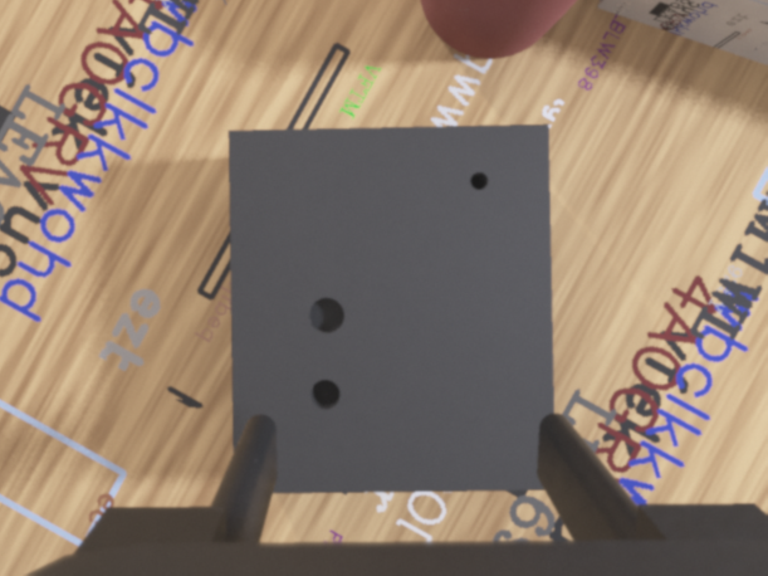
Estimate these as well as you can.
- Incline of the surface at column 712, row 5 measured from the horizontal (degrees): 90°
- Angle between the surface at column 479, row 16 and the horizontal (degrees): 87°
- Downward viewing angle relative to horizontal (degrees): 89°
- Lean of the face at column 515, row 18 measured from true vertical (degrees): 3°
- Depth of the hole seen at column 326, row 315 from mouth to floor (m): 0.005 m
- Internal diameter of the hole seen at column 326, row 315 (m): 0.011 m
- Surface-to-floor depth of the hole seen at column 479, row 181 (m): 0.008 m
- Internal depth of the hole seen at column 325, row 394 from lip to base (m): 0.007 m
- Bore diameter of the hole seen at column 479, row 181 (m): 0.006 m
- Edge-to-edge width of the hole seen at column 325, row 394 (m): 0.009 m
